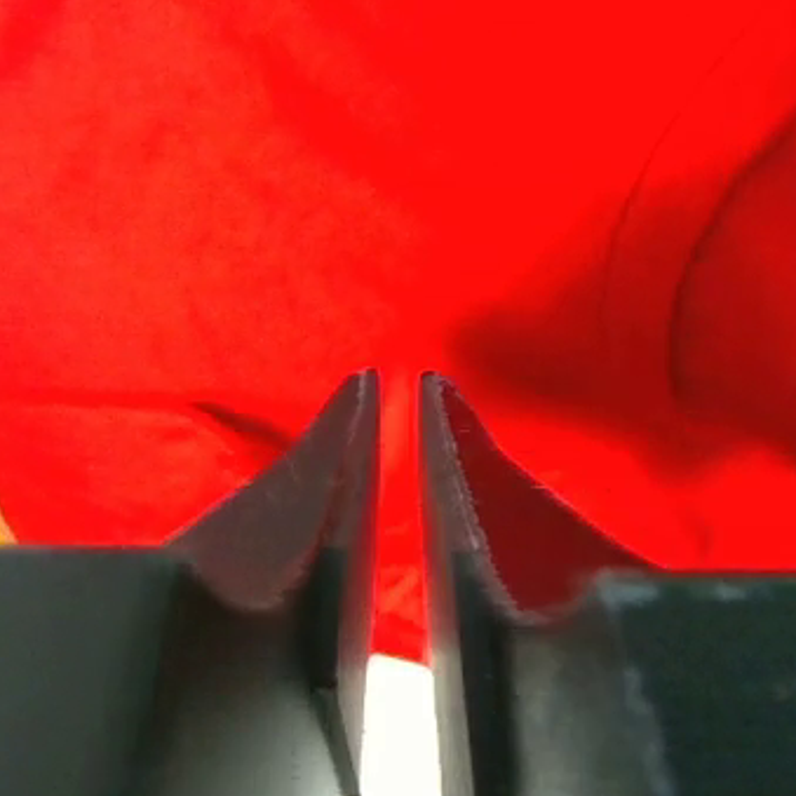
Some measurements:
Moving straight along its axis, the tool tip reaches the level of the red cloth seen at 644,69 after 59 mm.
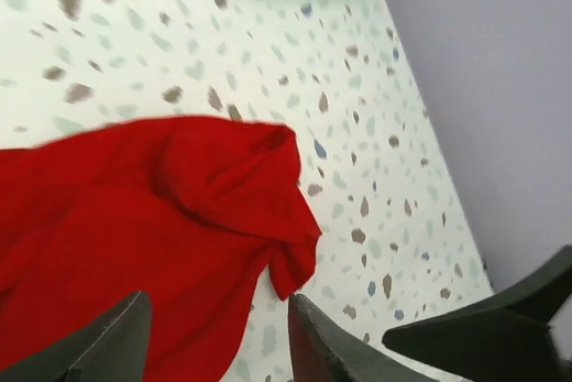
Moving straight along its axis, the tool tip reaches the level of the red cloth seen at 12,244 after 78 mm.
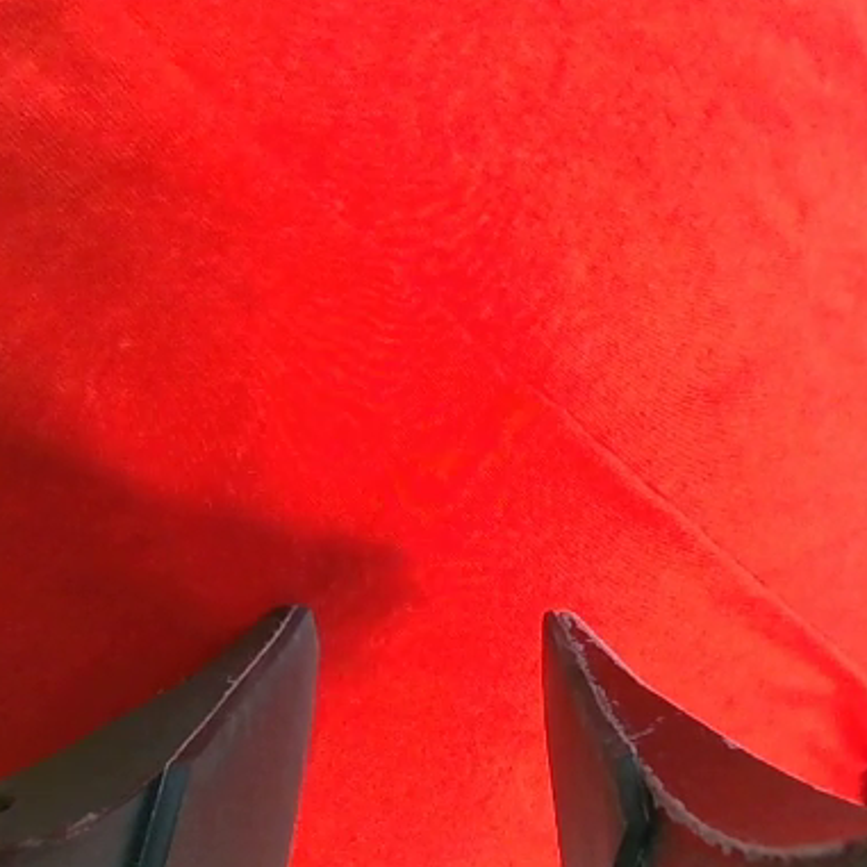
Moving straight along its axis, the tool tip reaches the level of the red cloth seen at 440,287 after 43 mm.
